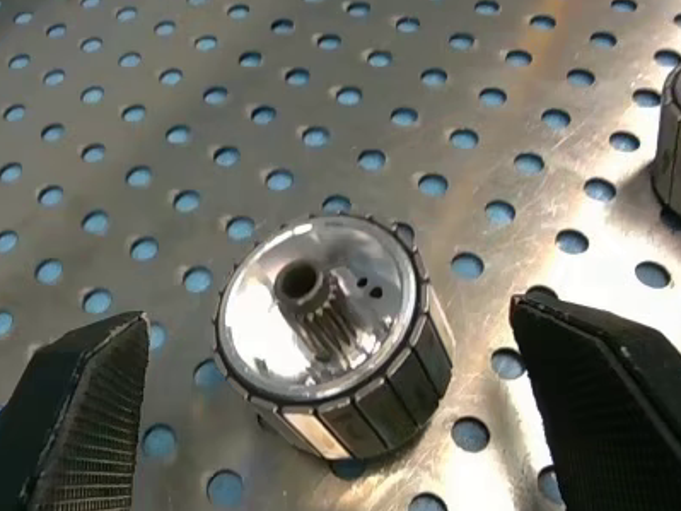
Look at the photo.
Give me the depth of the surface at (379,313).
It's roughly 10.3 cm from the lens.

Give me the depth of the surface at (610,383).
It's roughly 7.9 cm from the lens.

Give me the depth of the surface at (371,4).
It's roughly 19.3 cm from the lens.

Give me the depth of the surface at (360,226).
It's roughly 11.2 cm from the lens.

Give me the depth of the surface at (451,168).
It's roughly 15.5 cm from the lens.

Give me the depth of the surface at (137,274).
It's roughly 14.7 cm from the lens.

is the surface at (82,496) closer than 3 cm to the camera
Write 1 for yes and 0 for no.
0

